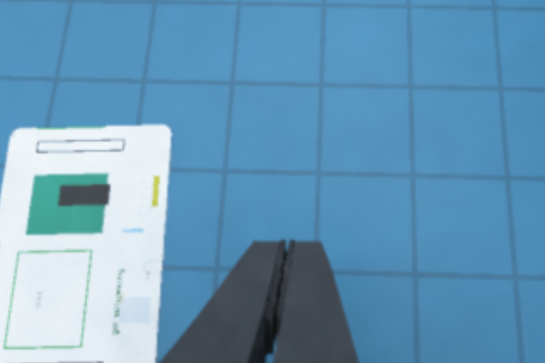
fingertip approach distance the card: 1.9 cm.
the card offset from gripper (L/R): 6.9 cm left.
point (34, 150) lateral offset from jaws: 8.7 cm left.
fingertip plane to point (34, 150): 3.8 cm.
the card vertical misalignment, end effector frame: 1.7 cm down.
